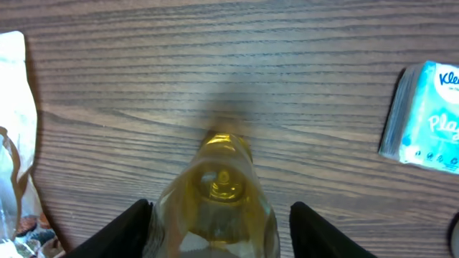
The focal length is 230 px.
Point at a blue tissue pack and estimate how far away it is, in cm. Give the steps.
Pixel: (424, 122)
Endpoints: (417, 166), (432, 62)
Apparent span = sqrt((432 - 417)^2 + (166 - 62)^2) = 105 px
Actual span ≈ 7.5 cm
Depth = focal length * actual span / apparent span = 230 * 7.5 / 105 = 16.4 cm
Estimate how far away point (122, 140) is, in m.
0.197
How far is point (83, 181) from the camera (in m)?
0.201
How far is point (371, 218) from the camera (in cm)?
19.7
